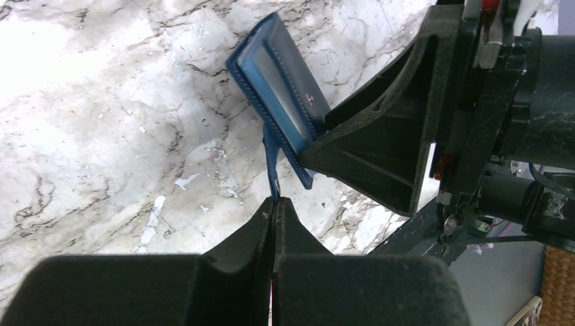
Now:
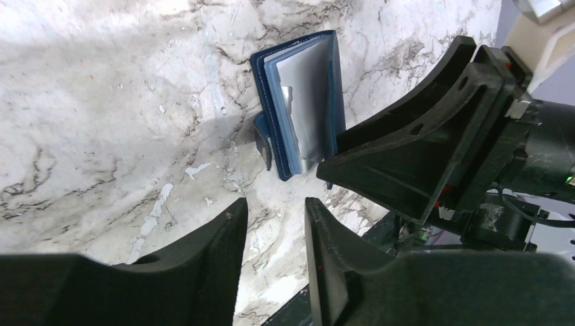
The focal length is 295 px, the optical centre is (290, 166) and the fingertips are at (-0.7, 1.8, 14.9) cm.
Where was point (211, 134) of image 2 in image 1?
[196, 146]
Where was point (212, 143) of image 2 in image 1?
[199, 154]
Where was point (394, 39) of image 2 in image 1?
[401, 15]
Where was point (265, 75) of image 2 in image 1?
[246, 78]
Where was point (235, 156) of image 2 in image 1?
[225, 164]
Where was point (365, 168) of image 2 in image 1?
[342, 154]
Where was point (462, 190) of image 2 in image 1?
[454, 169]
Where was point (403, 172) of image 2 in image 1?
[382, 155]
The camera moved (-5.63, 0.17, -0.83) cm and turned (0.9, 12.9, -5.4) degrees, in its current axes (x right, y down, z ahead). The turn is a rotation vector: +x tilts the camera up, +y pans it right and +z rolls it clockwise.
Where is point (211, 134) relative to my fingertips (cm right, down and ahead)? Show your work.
In image 1: (196, 146)
Lens distortion: small
With the camera's turn undone = (196, 146) rotated by (-0.9, -12.9, 5.4) degrees = (118, 136)
Parallax in x = 118 − 211 = -93 px
Pixels from centre = 118 − 290 = -172 px
Depth = (focal length × move right − pixels from centre × move ahead) ÷ parallax = (295 × (-5.63) − (-172) × (-0.83)) ÷ (-93) = (-1660.85 − 142.76) ÷ (-93) = -1803.61 ÷ (-93) = 19.4 cm
Right of the camera = (x − centre x) × depth ÷ focal length = (211 − 290) × 19.4 ÷ 295 = -5.2 cm
Down from the camera = (y − centre y) × depth ÷ focal length = (134 − 166) × 19.4 ÷ 295 = -2.1 cm
From the fingertips = (right, down, depth) − fingertips = (-5.2, -2.1, 19.4) − (-0.7, 1.8, 14.9) = (-4.5, -3.9, 4.5) cm
Is that point where the fingertips would close? no
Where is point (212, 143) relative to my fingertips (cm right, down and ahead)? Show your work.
In image 1: (199, 154)
Lens distortion: small
With the camera's turn undone = (199, 154) rotated by (-0.9, -12.9, 5.4) degrees = (121, 145)
Parallax in x = 121 − 212 = -91 px
Pixels from centre = 121 − 290 = -169 px
Depth = (focal length × move right − pixels from centre × move ahead) ÷ parallax = (295 × (-5.63) − (-169) × (-0.83)) ÷ (-91) = (-1660.85 − 140.27) ÷ (-91) = -1801.12 ÷ (-91) = 19.8 cm
Right of the camera = (x − centre x) × depth ÷ focal length = (212 − 290) × 19.8 ÷ 295 = -5.2 cm
Down from the camera = (y − centre y) × depth ÷ focal length = (143 − 166) × 19.8 ÷ 295 = -1.5 cm
From the fingertips = (right, down, depth) − fingertips = (-5.2, -1.5, 19.8) − (-0.7, 1.8, 14.9) = (-4.5, -3.3, 4.9) cm
Is that point where the fingertips would close? no
